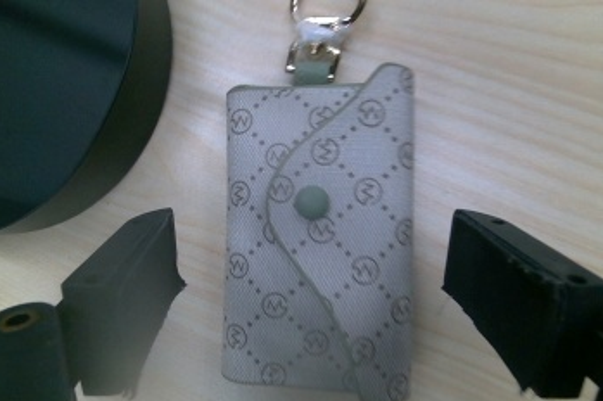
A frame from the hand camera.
The grey key pouch at (318, 248) has a width of 0.06 metres.
The estimate for the length of the grey key pouch at (318, 248) is 0.10 metres.
